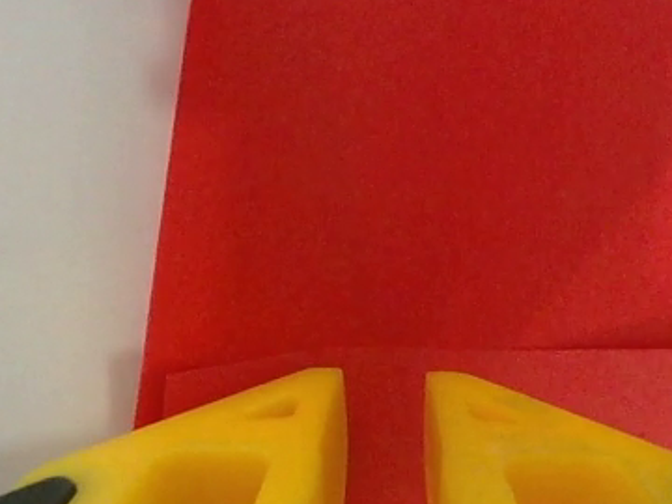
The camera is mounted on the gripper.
Prompt: which is nearer, the slit at (385, 391) or point (630, 458)
Response: point (630, 458)

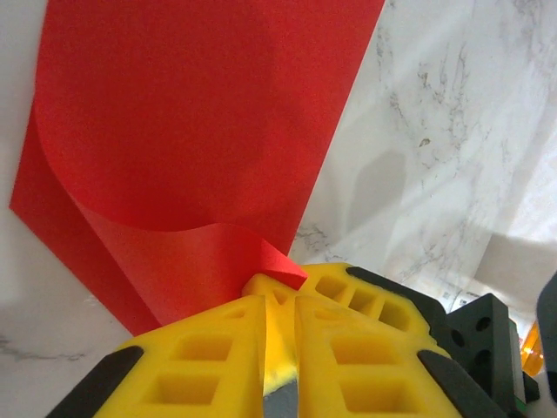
Prompt: which is nearer, point (554, 205) or the sheet at (200, 122)
Response: sheet at (200, 122)

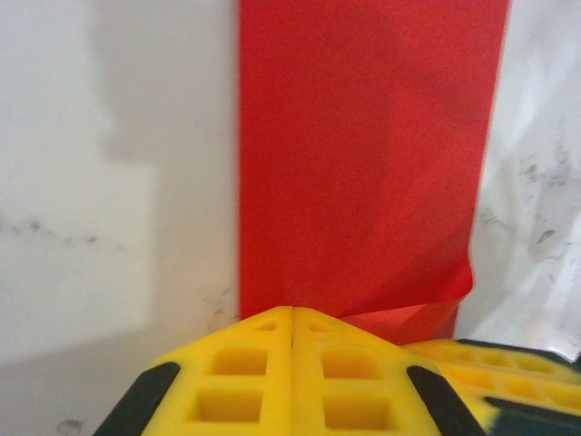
Prompt: which is nearer, the flat red paper at (363, 154) or point (170, 170)
Response: point (170, 170)

